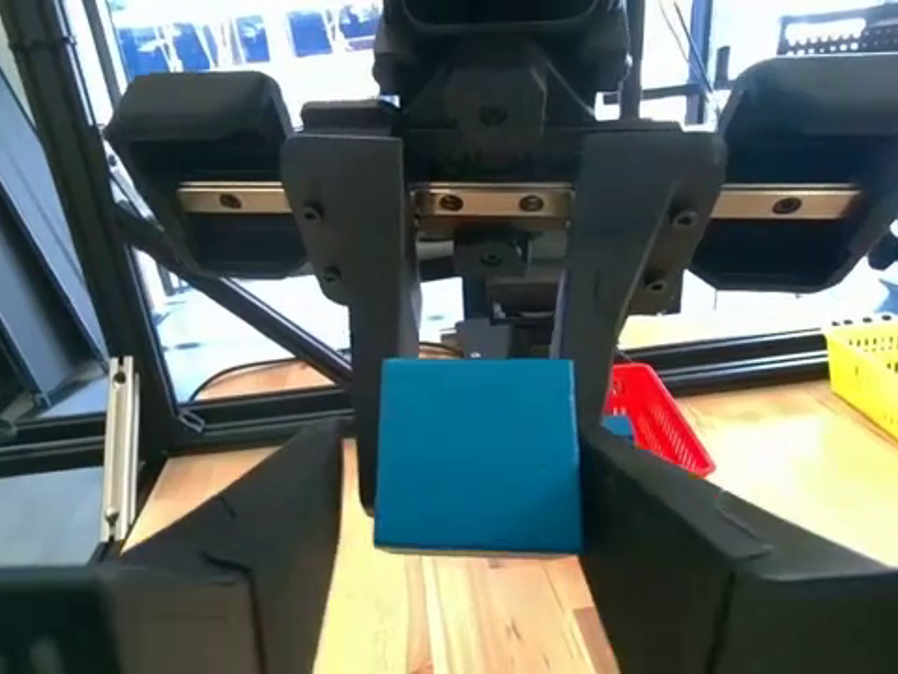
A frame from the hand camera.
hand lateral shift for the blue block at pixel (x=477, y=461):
Right by 0.2 centimeters
